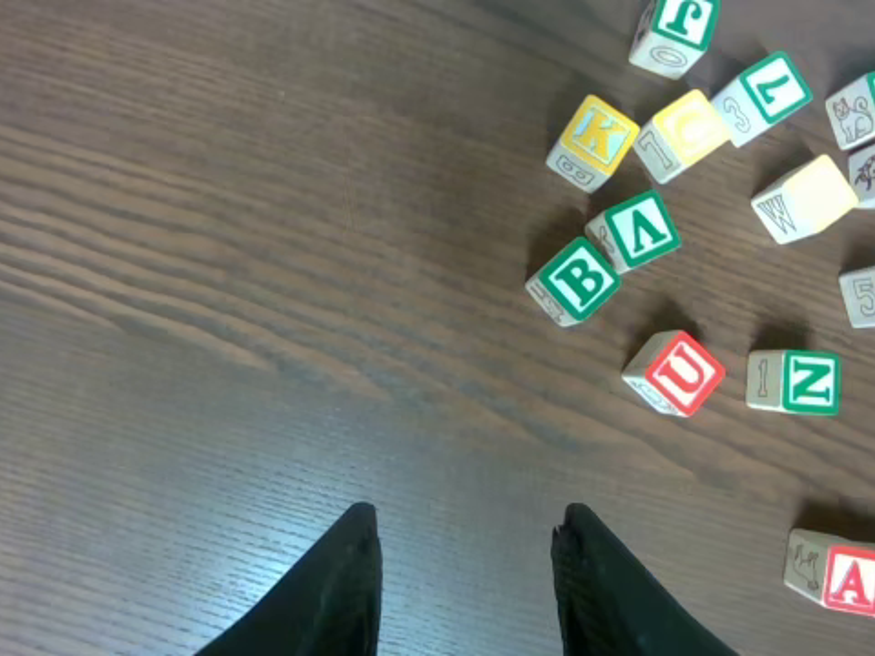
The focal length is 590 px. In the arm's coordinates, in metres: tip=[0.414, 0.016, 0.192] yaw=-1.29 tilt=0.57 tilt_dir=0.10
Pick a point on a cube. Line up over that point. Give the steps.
Cube: at (575, 283)
Spot straight below the gripper: (413, 436)
Error right in the image ≈ 0.071 m
Error up in the image ≈ 0.073 m
Image right, in the arm's axes = (cos(yaw), sin(yaw)) = (cos(-1.29), sin(-1.29)) = (0.277, -0.961)
Image up, in the arm's axes = (-sin(yaw), cos(yaw)) = (0.961, 0.277)
Move = error right × image right + error up × image up = 0.071 × (0.277, -0.961) + 0.073 × (0.961, 0.277) = (0.090, -0.048) m
Target = tip + move = (0.414, 0.016) + (0.090, -0.048) = (0.504, -0.032) m
Distance to move = √(0.090² + (-0.048)²) = 0.102 m
Lined up already (within 0.02 m)? 0.102 ≥ 0.02, so no
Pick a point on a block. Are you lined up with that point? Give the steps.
Block: at (595, 143)
Spot straight below the gripper: (413, 436)
Error right in the image ≈ 0.081 m
Error up in the image ≈ 0.140 m
Image right, in the arm's axes = (cos(yaw), sin(yaw)) = (cos(-1.29), sin(-1.29)) = (0.277, -0.961)
Image up, in the arm's axes = (-sin(yaw), cos(yaw)) = (0.961, 0.277)
Move = error right × image right + error up × image up = 0.081 × (0.277, -0.961) + 0.140 × (0.961, 0.277) = (0.157, -0.039) m
Target = tip + move = (0.414, 0.016) + (0.157, -0.039) = (0.571, -0.023) m
Distance to move = √(0.157² + (-0.039)²) = 0.162 m
Lined up (within 0.02 m)? 0.162 ≥ 0.02, so no
